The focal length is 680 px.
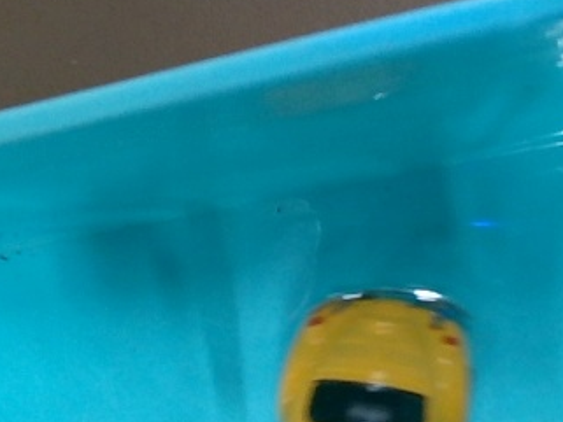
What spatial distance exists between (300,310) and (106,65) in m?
0.088

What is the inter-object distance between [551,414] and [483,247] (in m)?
0.047

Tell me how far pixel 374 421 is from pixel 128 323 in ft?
0.307

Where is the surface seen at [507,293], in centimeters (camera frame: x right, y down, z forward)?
(5.8, 2.1, 16.9)

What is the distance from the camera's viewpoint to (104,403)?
0.206m

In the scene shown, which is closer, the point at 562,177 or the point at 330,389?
the point at 330,389

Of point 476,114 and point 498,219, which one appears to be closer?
point 476,114

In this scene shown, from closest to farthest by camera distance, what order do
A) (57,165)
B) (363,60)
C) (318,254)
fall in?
(363,60)
(57,165)
(318,254)

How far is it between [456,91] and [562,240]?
0.254ft

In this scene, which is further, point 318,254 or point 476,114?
point 318,254

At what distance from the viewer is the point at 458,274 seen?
0.173m

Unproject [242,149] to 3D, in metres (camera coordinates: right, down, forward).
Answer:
(-0.006, -0.011, 0.122)

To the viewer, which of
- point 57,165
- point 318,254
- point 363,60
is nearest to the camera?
point 363,60

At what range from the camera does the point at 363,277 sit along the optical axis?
0.181 meters

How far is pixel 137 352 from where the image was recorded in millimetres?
202

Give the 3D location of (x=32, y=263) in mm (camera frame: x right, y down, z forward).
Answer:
(-72, 16, 212)

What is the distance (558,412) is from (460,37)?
124 mm

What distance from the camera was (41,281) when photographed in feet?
0.692

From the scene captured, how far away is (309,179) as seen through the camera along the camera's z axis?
0.574 ft

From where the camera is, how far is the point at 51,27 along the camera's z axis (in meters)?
0.208

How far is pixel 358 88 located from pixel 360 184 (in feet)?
0.291

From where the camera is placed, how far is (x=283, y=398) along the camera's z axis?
0.146 metres

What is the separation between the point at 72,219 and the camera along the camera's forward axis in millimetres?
180
